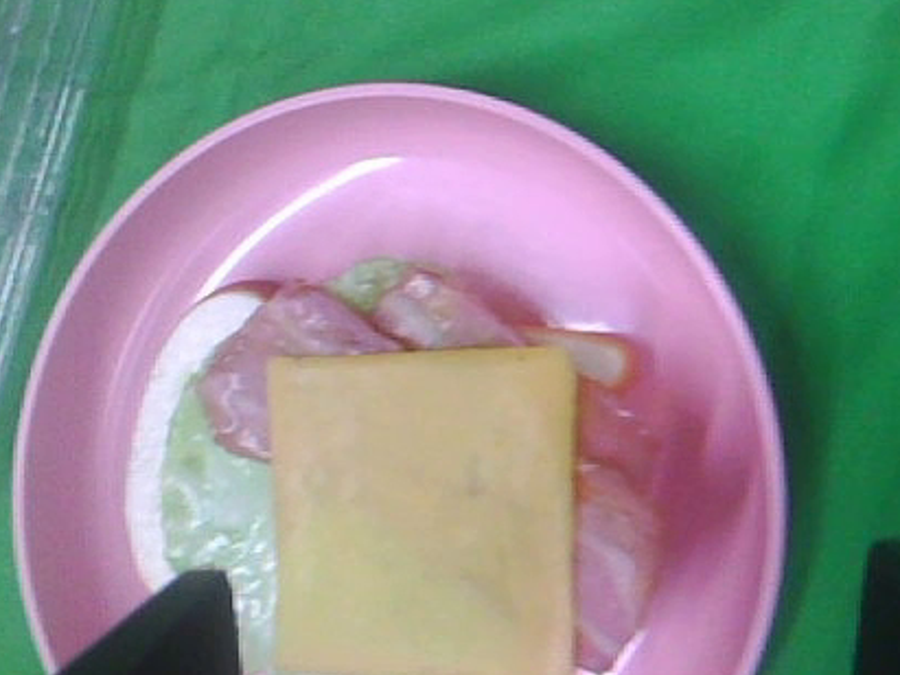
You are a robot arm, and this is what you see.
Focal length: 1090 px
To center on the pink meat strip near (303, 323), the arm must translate left.
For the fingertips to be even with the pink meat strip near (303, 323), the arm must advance 0.162 meters.
